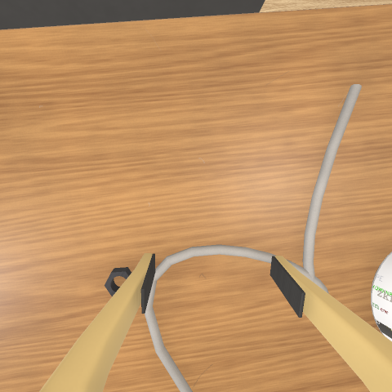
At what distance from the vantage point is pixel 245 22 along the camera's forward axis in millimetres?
152

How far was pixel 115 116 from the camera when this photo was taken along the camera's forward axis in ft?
0.464

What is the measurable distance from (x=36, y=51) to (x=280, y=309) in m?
0.240

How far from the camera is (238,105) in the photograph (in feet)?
0.499

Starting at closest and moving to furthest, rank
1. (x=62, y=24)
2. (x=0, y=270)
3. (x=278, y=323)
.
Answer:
(x=0, y=270)
(x=278, y=323)
(x=62, y=24)

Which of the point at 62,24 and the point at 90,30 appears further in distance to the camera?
the point at 62,24

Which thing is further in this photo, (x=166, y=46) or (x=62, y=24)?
(x=62, y=24)

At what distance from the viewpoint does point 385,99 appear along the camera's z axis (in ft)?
0.546

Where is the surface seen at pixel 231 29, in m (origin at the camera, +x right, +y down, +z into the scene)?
(0.024, -0.115, 0.151)

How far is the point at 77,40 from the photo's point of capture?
138 mm

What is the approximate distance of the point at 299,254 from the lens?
159mm

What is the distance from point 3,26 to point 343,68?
0.749 meters

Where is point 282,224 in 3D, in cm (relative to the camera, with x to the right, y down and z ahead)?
(6.0, 2.1, 15.7)

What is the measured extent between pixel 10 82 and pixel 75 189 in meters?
0.081

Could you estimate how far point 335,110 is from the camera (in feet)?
0.530

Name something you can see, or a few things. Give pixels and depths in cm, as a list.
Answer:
- nut (111,282): 13.6 cm

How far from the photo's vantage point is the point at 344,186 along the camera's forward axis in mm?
163

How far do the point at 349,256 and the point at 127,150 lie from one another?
0.175 m
